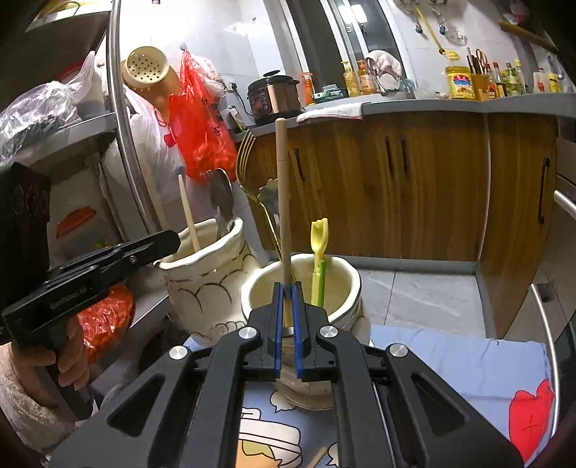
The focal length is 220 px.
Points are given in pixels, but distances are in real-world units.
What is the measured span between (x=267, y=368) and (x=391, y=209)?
0.93 m

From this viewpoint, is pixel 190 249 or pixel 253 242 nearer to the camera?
pixel 190 249

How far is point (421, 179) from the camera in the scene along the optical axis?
73.4 centimetres

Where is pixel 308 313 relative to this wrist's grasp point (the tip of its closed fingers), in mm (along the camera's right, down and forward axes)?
(9, -3, -35)

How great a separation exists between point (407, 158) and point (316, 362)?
87.4cm

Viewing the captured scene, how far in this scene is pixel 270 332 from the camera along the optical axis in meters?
0.08

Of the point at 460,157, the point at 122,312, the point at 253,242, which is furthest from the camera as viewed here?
the point at 253,242

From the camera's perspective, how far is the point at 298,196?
105.5 cm

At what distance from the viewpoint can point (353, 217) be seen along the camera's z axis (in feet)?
3.20

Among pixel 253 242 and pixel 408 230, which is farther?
pixel 253 242

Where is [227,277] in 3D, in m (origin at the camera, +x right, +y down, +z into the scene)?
(-0.041, 0.029, 0.151)

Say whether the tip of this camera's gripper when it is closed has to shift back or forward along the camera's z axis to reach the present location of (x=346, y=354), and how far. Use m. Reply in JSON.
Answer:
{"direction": "back", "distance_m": 0.064}

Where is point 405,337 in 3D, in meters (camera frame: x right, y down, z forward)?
(0.127, 0.106, 0.192)

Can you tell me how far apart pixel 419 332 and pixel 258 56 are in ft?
5.43

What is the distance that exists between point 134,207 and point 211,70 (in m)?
0.69

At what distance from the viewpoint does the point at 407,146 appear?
703 millimetres

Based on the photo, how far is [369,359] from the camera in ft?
0.22

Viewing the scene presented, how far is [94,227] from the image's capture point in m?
0.47

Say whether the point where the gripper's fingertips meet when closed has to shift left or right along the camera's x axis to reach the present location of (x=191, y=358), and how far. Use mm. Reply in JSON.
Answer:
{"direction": "left", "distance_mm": 34}

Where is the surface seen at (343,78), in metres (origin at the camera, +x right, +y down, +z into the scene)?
(0.398, -1.079, 1.196)

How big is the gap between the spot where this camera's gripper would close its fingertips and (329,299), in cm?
5.2

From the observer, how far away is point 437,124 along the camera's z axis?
1.953 feet

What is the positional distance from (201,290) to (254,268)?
0.04 m

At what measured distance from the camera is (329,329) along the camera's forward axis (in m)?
0.08

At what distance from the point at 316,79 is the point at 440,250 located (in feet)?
4.48

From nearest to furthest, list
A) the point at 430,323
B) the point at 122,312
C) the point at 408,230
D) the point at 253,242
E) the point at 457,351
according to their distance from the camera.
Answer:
1. the point at 457,351
2. the point at 122,312
3. the point at 430,323
4. the point at 408,230
5. the point at 253,242

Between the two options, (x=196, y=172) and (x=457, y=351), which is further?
(x=196, y=172)
